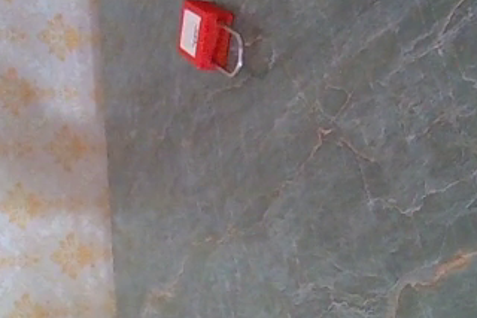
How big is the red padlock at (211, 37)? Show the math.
Real span: about 4.3 cm
Edge pixels: (209, 69), (214, 3)
Apparent span = sqrt((214 - 209)^2 + (69 - 3)^2) = 66 px
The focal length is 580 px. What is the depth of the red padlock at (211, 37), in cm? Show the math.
Distance from the camera = focal length * real span / apparent span = 580 * 4.3 / 66 = 37.8 cm
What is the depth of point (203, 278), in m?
0.465
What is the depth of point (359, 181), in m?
0.283
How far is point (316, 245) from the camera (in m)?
0.320
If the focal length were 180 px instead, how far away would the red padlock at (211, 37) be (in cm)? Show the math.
Distance from the camera = focal length * real span / apparent span = 180 * 4.3 / 66 = 11.7 cm
